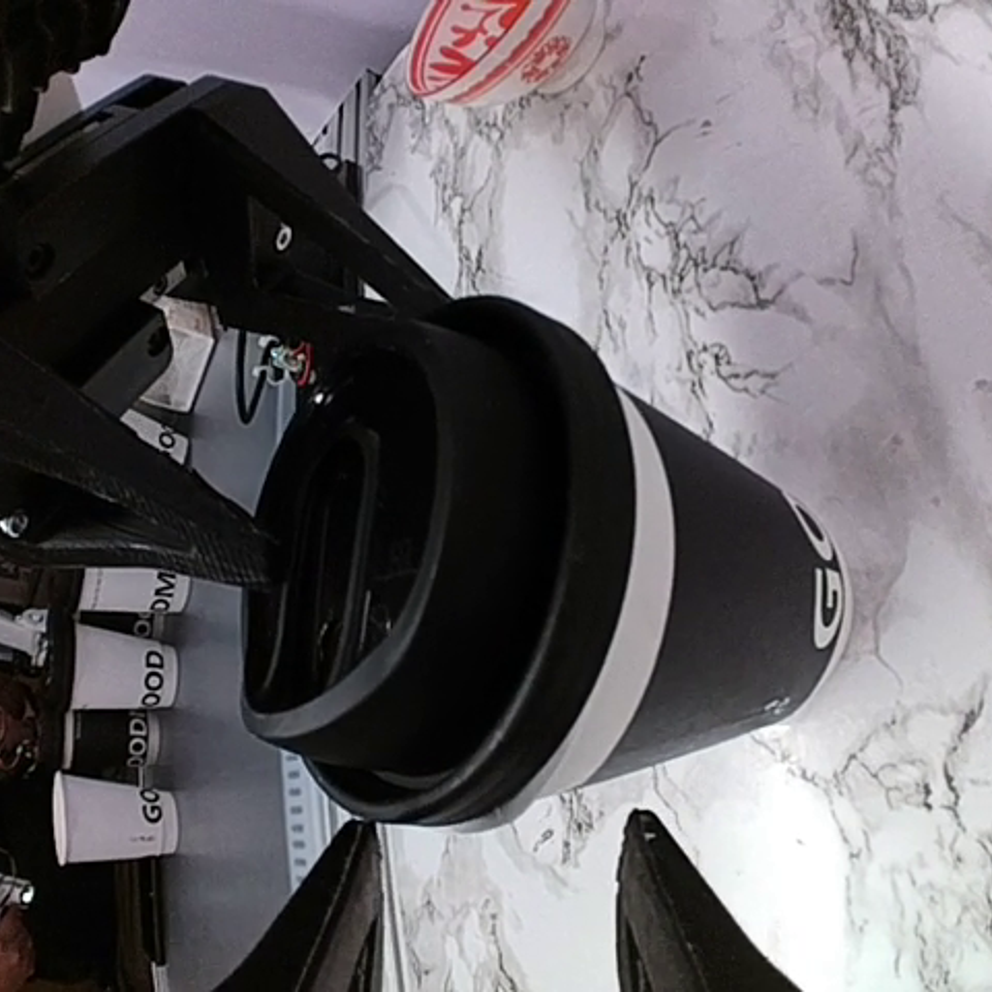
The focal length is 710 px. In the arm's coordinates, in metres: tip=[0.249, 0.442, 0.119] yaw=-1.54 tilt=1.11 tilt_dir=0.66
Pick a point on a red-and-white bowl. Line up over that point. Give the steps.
Red-and-white bowl: at (474, 71)
Going straight down, the gripper lands at: (818, 786)
Offset right in the image ≈ -0.060 m
Offset up in the image ≈ 0.265 m
Image right, in the arm's axes = (cos(yaw), sin(yaw)) = (cos(-1.54), sin(-1.54)) = (0.031, -1.000)
Image up, in the arm's axes = (-sin(yaw), cos(yaw)) = (1.000, 0.031)
Move = offset right × image right + offset up × image up = -0.060 × (0.031, -1.000) + 0.265 × (1.000, 0.031) = (0.263, 0.068) m
Target = tip + move = (0.249, 0.442) + (0.263, 0.068) = (0.512, 0.510) m
Length of the move = √(0.263² + 0.068²) = 0.272 m
Lined up already (within 0.02 m)? 0.272 ≥ 0.02, so no
